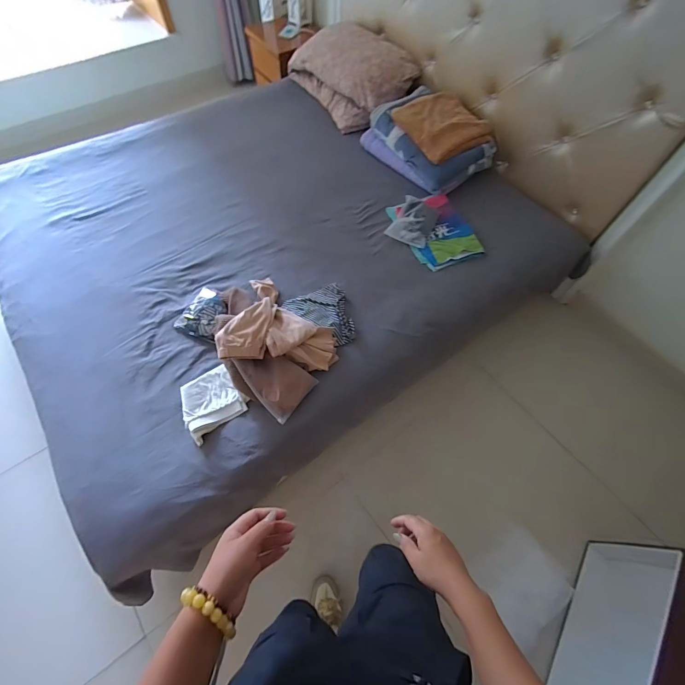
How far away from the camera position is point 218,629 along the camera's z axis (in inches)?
14.94

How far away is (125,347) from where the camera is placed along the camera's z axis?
1170mm

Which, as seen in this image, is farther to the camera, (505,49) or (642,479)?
(505,49)

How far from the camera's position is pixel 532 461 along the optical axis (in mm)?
1513

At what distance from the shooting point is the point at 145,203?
1.482 meters

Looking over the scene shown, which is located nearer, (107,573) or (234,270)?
(107,573)

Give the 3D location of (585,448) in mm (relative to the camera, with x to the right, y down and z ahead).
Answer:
(933, 408, 1370)

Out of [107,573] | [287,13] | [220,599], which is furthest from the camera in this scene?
[287,13]

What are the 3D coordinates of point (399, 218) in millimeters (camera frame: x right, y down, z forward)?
(234, -507, 1458)

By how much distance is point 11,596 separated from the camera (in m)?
1.311

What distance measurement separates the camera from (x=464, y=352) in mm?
1789

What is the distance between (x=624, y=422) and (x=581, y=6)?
1413 mm

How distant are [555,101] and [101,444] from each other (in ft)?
6.422

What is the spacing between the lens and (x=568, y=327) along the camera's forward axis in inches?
58.30

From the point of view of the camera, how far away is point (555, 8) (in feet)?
3.992

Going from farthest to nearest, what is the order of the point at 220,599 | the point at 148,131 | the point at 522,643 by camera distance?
the point at 148,131
the point at 522,643
the point at 220,599

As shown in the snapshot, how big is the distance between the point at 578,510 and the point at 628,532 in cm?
14.6

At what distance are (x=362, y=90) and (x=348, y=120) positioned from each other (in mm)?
141

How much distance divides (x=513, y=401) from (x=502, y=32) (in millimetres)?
1501

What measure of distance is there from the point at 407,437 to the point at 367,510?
1.816 ft

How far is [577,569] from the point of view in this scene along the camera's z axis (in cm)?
123.0

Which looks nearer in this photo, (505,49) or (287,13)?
(505,49)

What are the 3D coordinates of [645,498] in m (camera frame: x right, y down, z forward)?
(1.069, 0.549, 1.257)
